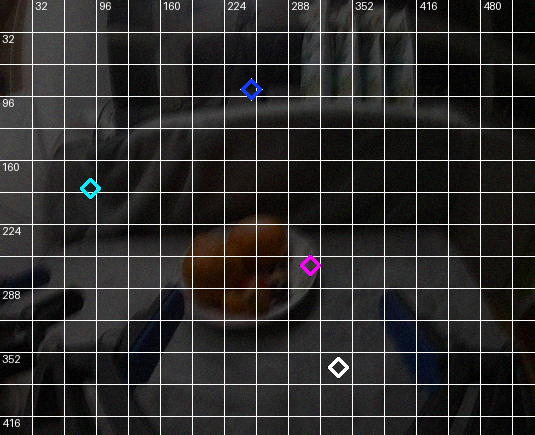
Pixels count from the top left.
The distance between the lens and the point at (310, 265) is 0.277 meters.
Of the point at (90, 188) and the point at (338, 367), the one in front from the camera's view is the point at (338, 367).
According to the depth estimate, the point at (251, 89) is 1.035 meters from the camera.
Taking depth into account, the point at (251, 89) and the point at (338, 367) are 1.147 meters apart.
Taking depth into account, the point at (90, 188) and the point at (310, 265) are 0.445 meters apart.
